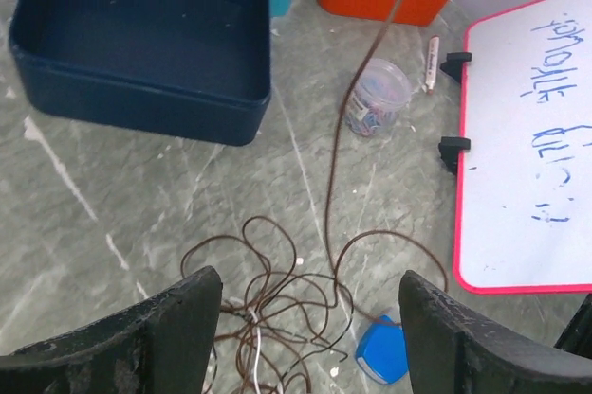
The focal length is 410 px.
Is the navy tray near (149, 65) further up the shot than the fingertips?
yes

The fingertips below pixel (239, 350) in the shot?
no

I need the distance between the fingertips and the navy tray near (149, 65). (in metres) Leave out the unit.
0.315

